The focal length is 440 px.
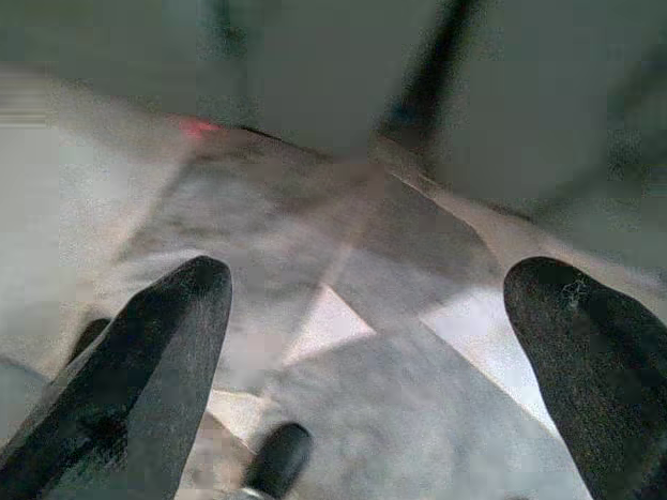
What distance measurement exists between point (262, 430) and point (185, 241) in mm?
316

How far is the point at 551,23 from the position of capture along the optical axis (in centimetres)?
32.6

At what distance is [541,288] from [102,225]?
0.757 m

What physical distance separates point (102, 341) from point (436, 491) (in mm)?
674

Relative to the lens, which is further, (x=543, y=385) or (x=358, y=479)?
(x=358, y=479)

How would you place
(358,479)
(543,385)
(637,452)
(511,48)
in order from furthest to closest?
1. (358,479)
2. (511,48)
3. (543,385)
4. (637,452)

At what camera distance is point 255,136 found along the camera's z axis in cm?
77.5

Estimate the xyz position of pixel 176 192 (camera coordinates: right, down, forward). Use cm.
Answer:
(-26.7, -9.7, 73.7)

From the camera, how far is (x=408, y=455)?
633mm

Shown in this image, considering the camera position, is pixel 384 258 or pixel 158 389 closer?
pixel 158 389

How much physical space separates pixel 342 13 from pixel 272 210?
0.398 meters

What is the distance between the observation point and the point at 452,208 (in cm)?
73.6

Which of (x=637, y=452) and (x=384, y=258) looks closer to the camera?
(x=637, y=452)

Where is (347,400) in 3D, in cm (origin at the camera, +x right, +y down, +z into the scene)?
(2.0, 22.4, 64.7)

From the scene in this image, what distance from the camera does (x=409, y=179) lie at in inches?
29.55

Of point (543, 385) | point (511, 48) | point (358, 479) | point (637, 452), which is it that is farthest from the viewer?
point (358, 479)

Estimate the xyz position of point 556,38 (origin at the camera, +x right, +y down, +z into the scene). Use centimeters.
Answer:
(17.3, -16.5, 33.7)

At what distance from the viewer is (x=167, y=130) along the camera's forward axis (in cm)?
78.9

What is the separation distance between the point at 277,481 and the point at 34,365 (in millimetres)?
394

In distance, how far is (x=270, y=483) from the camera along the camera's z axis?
60.4cm

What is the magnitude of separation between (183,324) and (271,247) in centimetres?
64.1

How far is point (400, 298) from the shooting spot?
2.275ft

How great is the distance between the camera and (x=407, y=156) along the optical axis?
76.2 cm
